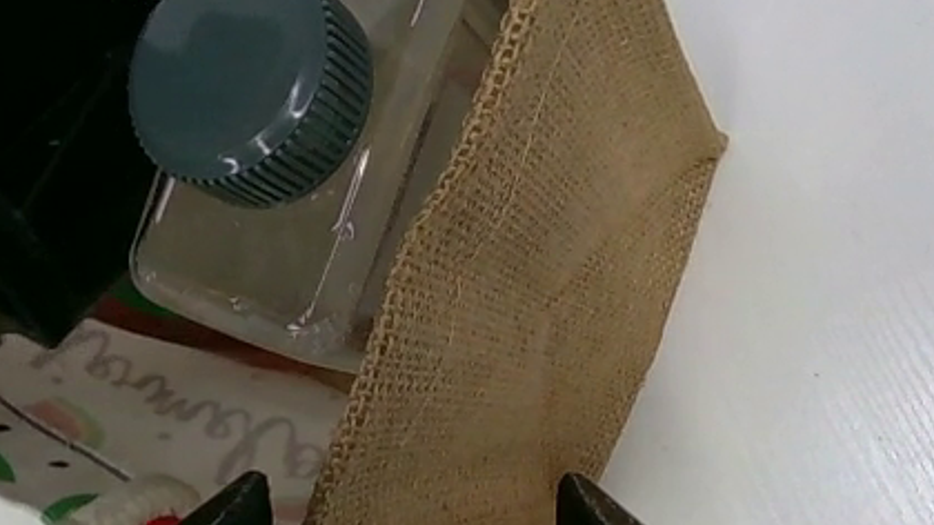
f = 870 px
How far apart are the jaw tips and the grey cap at pixel [250, 65]?
Answer:
7.2 centimetres
How much farther forward along the gripper's axis is the canvas bag at pixel [532, 283] than the fingertips?
Answer:
4.7 centimetres
Lateral shift needed to align the end effector with the canvas bag at pixel [532, 283]?
Answer:
Right 2.4 centimetres
